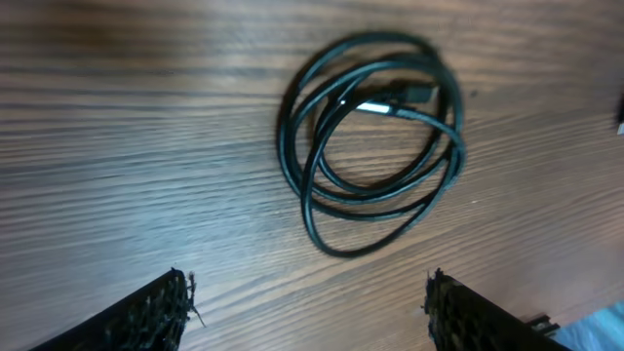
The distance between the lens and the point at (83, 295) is 15.9 cm.
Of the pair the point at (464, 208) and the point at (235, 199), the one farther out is the point at (464, 208).
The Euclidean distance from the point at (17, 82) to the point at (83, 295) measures 10.7 cm.
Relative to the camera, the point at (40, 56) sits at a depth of 11.0 cm.
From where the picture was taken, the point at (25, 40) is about 10.6 cm away.
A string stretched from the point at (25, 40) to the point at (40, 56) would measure 0.5 cm.
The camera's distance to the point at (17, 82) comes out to 11.1 cm.
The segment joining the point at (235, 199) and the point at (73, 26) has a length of 9.5 cm.
